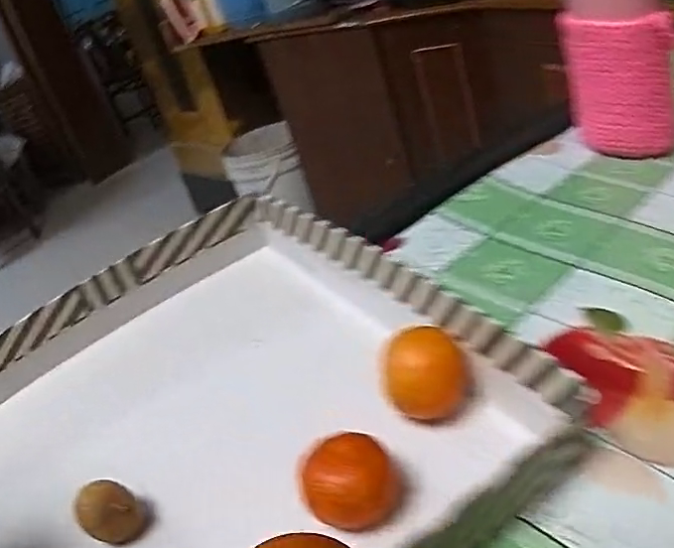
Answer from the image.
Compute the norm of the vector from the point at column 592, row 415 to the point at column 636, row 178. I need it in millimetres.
About 224 millimetres
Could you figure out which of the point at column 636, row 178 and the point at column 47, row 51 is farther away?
The point at column 47, row 51
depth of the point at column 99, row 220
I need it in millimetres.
About 2876 millimetres
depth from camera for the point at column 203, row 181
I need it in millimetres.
About 2341 millimetres
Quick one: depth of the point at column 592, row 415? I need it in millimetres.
About 218 millimetres
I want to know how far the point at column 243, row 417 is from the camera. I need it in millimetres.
About 248 millimetres
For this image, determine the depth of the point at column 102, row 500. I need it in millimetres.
About 197 millimetres
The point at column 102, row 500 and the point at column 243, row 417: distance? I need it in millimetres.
About 71 millimetres
